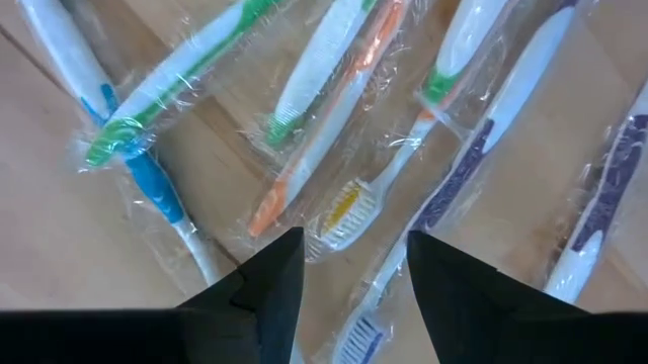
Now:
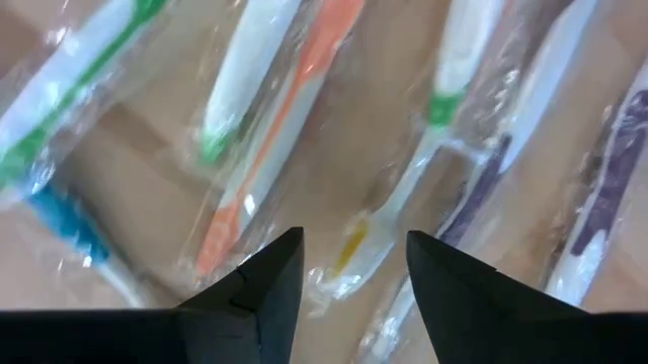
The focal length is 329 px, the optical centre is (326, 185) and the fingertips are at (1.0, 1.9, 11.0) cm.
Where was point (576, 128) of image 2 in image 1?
[580, 142]
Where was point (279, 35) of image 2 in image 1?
[343, 48]
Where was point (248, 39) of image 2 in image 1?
[319, 49]
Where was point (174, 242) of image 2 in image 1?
[235, 208]
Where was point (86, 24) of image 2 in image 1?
[200, 31]
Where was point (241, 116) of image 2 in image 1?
[303, 109]
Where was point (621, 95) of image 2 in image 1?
[620, 117]
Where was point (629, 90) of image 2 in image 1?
[628, 113]
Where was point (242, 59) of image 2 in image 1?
[311, 64]
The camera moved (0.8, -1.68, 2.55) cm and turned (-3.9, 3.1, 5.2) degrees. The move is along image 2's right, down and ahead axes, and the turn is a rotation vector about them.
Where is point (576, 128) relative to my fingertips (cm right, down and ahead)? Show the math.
Match in image 1: (580, 142)
Lens distortion: small
Corrected for the turn = (580, 142) rotated by (3.9, -3.1, -5.2) degrees = (550, 100)
Shift in y = 100 − 128 = -28 px
Pixels from centre = 100 − 185 = -85 px
Depth = (focal length × move down − pixels from centre × move ahead) / shift = (329 × (-1.68) − (-85) × 2.55) / (-28) = (-552.72 − (-216.75)) / (-28) = -335.97 / (-28) = 12.0 cm
Right of the camera = (x − centre x) × depth / focal length = (576 − 326) × 12.0 / 329 = 9.1 cm
Down from the camera = (y − centre y) × depth / focal length = (128 − 185) × 12.0 / 329 = -2.1 cm
From the fingertips = (right, down, depth) − fingertips = (9.1, -2.1, 12.0) − (1.0, 1.9, 11.0) = (8.1, -4.0, 1.0) cm
Is that point where the fingertips would close? no
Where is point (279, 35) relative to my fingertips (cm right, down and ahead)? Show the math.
Match in image 1: (343, 48)
Lens distortion: small
Corrected for the turn = (343, 48) rotated by (3.9, -3.1, -5.2) degrees = (312, 21)
Shift in x = 312 − 279 = 33 px
Pixels from centre = 312 − 326 = -14 px
Depth = (focal length × move right − pixels from centre × move ahead) / shift = (329 × 0.8 − (-14) × 2.55) / 33 = (263.2 − (-35.7)) / 33 = 298.9 / 33 = 9.1 cm
Right of the camera = (x − centre x) × depth / focal length = (279 − 326) × 9.1 / 329 = -1.3 cm
Down from the camera = (y − centre y) × depth / focal length = (35 − 185) × 9.1 / 329 = -4.1 cm
From the fingertips = (right, down, depth) − fingertips = (-1.3, -4.1, 9.1) − (1.0, 1.9, 11.0) = (-2.3, -6.0, -1.9) cm
Is that point where the fingertips would close? no
